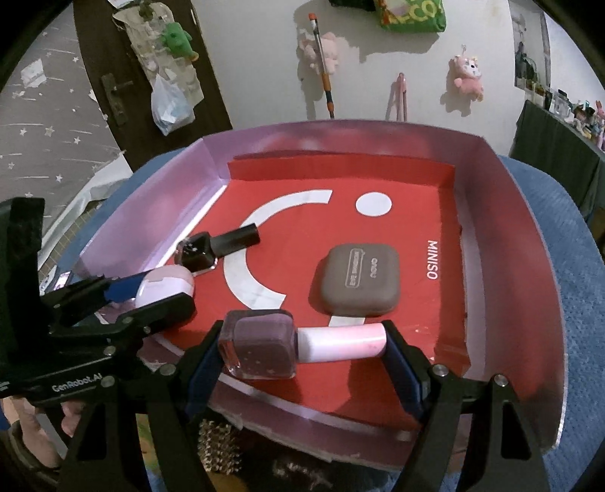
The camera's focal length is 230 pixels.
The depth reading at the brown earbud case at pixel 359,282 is 13.0 cm.
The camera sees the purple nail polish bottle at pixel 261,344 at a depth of 9.3 cm.
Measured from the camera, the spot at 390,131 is 17.0 cm away.
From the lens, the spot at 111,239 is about 16.9 cm away.
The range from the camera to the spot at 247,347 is 9.4 cm.
